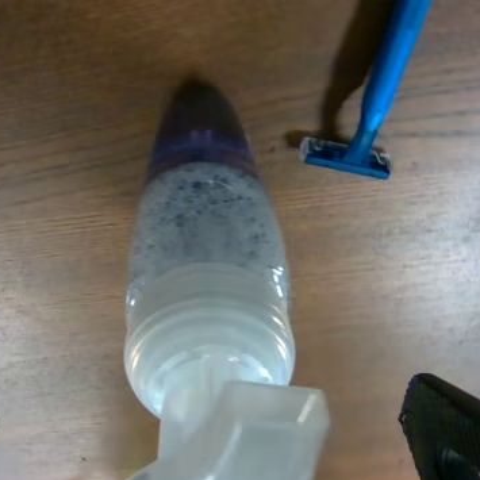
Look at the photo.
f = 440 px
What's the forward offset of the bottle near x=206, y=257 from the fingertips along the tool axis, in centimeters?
About 2.4 centimeters
